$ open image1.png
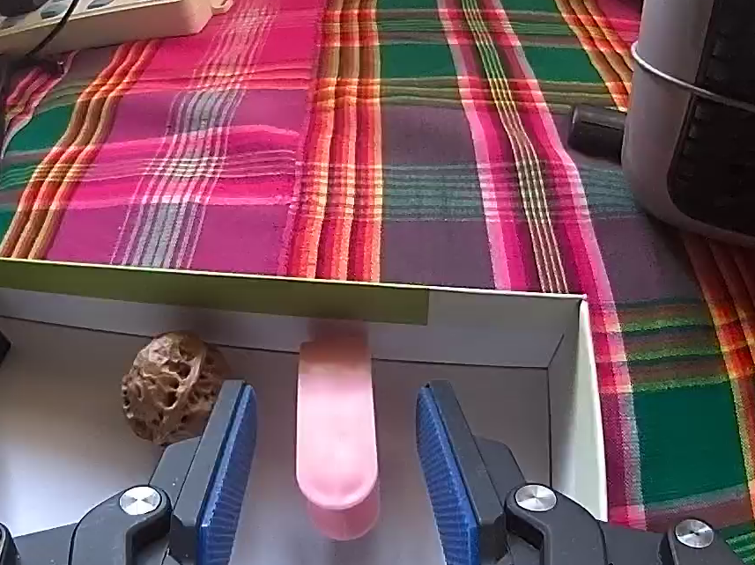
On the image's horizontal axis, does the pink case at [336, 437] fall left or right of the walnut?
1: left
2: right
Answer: 2: right
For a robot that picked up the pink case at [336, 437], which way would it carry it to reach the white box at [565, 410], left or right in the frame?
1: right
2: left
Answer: 1: right
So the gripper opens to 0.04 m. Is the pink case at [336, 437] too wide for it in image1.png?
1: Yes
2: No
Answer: 2: No
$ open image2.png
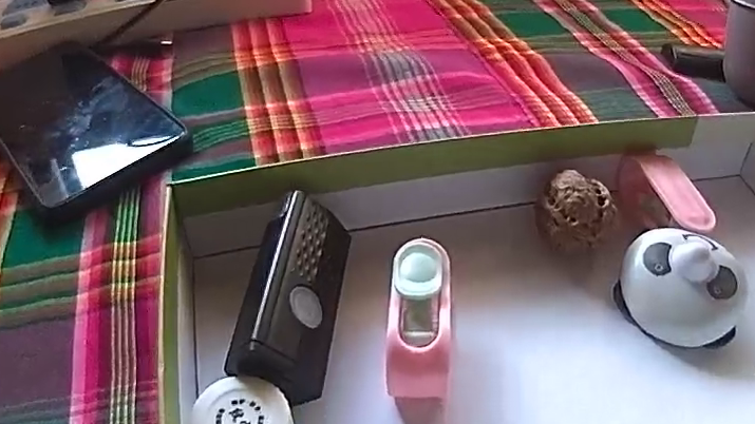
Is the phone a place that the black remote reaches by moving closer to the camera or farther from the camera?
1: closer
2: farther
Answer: 2: farther
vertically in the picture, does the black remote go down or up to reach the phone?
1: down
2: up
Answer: 2: up
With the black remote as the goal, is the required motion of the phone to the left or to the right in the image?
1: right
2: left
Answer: 1: right
